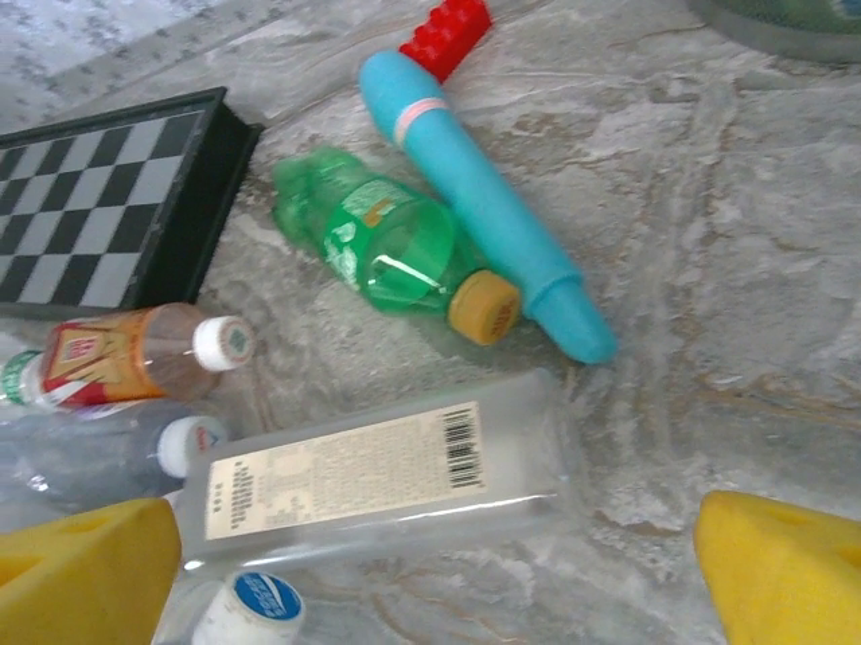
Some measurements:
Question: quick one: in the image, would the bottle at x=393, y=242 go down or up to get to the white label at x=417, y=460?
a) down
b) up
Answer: a) down

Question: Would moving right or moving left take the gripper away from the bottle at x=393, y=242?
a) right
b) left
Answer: a) right

